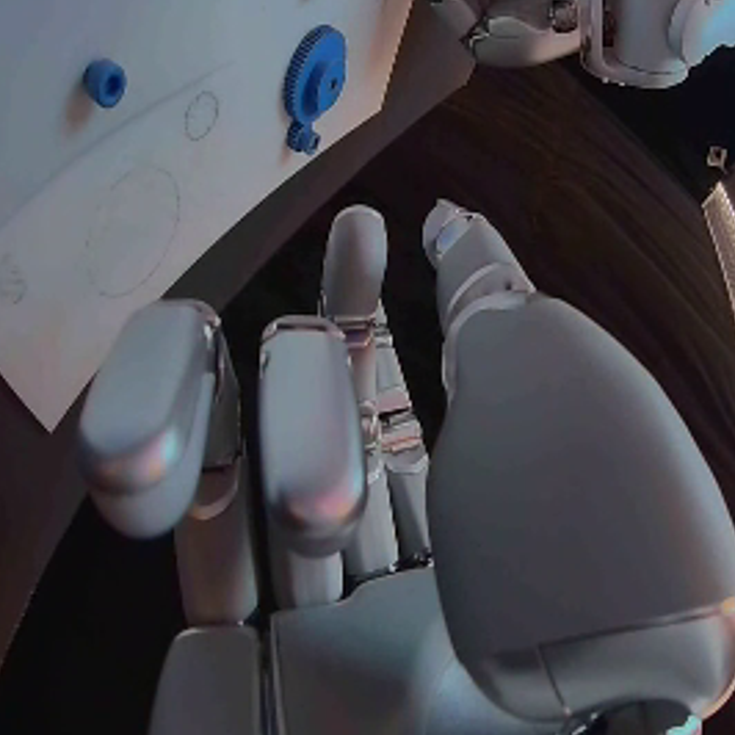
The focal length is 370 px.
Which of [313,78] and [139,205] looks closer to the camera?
[139,205]

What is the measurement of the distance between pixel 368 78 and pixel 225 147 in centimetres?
18.5

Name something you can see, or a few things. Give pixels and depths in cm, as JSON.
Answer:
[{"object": "gear", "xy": [316, 70], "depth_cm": 23.0}]

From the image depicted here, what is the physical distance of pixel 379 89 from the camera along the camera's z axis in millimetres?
367

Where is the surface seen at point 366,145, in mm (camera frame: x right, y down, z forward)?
(-9, -226, 446)

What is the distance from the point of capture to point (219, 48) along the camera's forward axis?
0.17 metres

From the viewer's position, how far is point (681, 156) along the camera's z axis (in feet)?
5.86

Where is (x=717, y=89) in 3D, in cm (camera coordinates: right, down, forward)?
(239.6, -163.6, 154.8)

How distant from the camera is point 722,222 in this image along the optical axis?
1610mm

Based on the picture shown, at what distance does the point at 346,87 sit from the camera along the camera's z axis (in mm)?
306

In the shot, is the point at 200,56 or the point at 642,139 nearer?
the point at 200,56

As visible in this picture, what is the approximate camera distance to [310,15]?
0.21 metres

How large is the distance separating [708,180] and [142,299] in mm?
3126

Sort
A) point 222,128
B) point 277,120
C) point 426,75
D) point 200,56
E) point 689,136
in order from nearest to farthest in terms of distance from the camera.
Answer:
1. point 200,56
2. point 222,128
3. point 277,120
4. point 426,75
5. point 689,136

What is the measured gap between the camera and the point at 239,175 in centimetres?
24.9

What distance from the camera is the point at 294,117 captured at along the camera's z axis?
0.819 ft

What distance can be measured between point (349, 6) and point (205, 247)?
0.18m

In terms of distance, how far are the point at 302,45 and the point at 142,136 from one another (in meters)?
0.12
